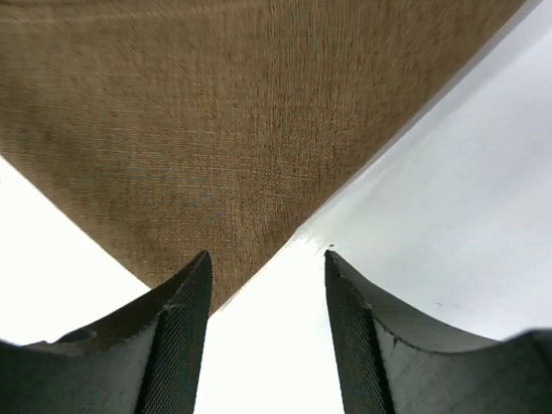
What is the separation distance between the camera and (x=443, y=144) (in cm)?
15.9

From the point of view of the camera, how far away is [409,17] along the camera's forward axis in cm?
14.6

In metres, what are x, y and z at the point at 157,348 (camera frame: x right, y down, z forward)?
(-0.023, 0.028, 0.078)

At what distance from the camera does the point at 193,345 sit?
0.111 meters

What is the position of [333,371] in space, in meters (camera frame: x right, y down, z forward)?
(0.029, 0.083, 0.202)

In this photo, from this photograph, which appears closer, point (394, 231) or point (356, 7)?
point (356, 7)

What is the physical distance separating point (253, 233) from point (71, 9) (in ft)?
0.425

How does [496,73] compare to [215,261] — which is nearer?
[496,73]

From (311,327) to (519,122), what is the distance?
5.06 inches

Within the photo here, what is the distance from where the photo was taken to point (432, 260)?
174 millimetres

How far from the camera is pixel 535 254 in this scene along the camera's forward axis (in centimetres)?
16.4

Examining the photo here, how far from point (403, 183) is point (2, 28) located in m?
0.197

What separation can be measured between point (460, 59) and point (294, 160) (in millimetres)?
76

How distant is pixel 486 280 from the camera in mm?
172

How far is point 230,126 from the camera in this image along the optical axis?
0.175 metres

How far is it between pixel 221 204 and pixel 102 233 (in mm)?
61

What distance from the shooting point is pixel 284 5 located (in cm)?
15.2

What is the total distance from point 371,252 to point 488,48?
94 mm

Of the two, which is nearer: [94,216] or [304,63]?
[304,63]

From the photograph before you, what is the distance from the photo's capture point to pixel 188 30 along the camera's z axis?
163 mm

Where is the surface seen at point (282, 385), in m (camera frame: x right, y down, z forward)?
(0.003, 0.095, 0.212)
